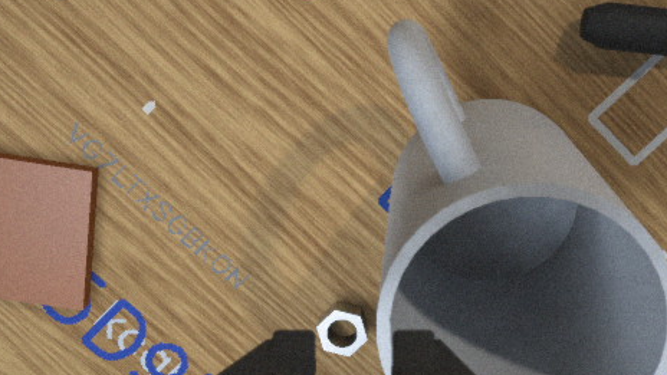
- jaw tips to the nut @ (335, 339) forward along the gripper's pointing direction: 12.3 centimeters
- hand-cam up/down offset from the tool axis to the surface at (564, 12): up 5.8 centimeters
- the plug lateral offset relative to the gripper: right 8.4 centimeters
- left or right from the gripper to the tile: left
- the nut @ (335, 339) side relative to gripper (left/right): left
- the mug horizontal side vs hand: right
